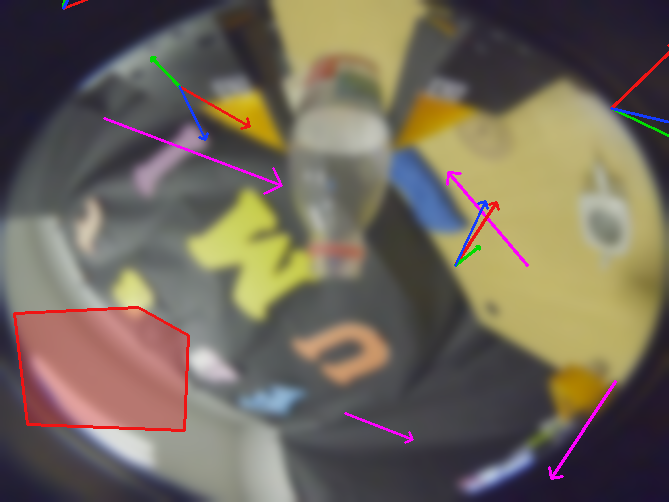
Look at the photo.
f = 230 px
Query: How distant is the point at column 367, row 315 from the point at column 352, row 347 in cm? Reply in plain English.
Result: A straight line from the point at column 352, row 347 to the point at column 367, row 315 would be 17.7 centimetres long.
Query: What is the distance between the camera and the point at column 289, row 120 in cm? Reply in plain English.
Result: The camera sees the point at column 289, row 120 at a depth of 10.5 centimetres.
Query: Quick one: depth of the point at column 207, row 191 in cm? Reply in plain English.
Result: The z-distance from the camera to the point at column 207, row 191 is 55.5 centimetres.
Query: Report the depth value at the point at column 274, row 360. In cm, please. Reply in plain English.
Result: The range from the camera to the point at column 274, row 360 is 79.3 centimetres.
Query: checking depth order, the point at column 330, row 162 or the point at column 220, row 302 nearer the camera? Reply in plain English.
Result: When the point at column 330, row 162 and the point at column 220, row 302 are compared by distance to the camera, the closer is the point at column 330, row 162.
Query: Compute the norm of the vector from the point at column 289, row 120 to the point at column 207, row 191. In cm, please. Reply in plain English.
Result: The direct distance between the point at column 289, row 120 and the point at column 207, row 191 works out to 57.8 centimetres.
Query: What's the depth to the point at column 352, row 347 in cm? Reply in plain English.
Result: The camera sees the point at column 352, row 347 at a depth of 76.7 centimetres.
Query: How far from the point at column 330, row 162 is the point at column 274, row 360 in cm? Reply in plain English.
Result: The point at column 330, row 162 lies at a distance from the point at column 274, row 360 of about 91.9 centimetres.
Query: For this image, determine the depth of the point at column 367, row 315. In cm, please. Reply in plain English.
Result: From the viewpoint of this photo, the point at column 367, row 315 is 71.9 centimetres away.
